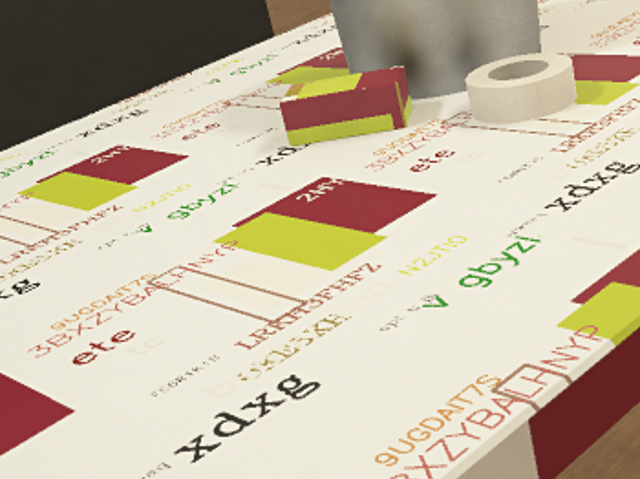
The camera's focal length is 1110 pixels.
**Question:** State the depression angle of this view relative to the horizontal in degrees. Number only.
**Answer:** 22

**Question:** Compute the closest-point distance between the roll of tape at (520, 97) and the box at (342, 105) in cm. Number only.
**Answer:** 3

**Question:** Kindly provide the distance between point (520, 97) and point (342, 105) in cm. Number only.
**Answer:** 10

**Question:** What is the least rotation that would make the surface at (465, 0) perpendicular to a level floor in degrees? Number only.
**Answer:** 3

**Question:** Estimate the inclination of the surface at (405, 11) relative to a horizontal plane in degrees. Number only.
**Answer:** 87

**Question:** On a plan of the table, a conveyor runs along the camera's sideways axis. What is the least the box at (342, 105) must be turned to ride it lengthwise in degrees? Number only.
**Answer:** 10

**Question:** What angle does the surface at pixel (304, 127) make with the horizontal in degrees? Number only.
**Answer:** 90

